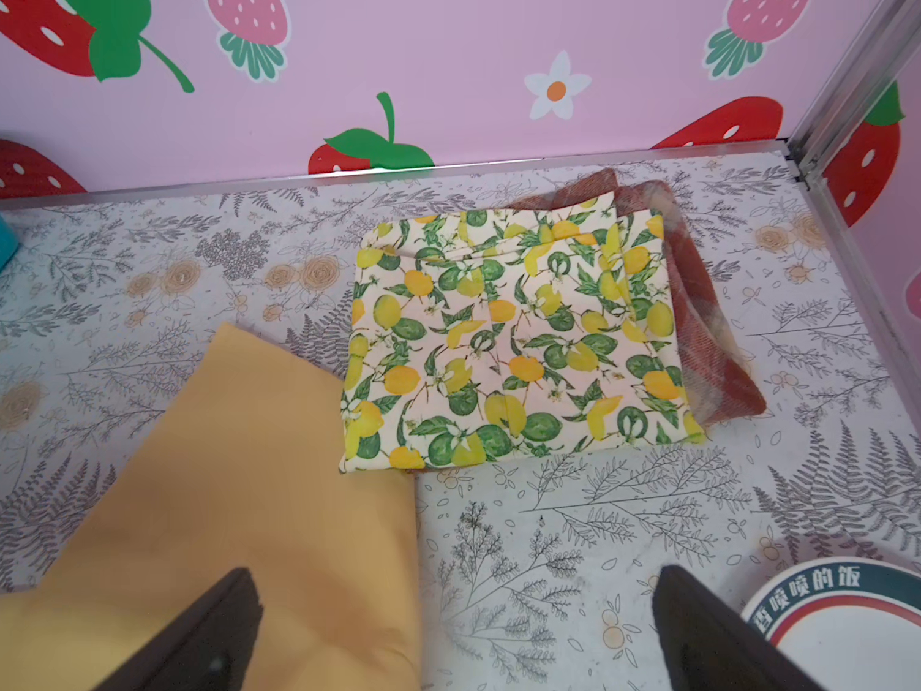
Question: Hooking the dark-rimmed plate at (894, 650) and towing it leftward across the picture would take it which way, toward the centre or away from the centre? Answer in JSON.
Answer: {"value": "toward the centre"}

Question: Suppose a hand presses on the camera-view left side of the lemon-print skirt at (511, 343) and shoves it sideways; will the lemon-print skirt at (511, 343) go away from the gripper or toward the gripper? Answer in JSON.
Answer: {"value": "away from the gripper"}

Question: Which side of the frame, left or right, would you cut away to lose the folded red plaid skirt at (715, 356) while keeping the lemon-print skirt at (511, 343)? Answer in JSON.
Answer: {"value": "right"}

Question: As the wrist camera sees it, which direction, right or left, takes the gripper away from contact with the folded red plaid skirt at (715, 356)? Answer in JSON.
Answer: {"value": "left"}

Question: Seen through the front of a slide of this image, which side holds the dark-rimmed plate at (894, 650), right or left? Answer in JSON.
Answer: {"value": "right"}

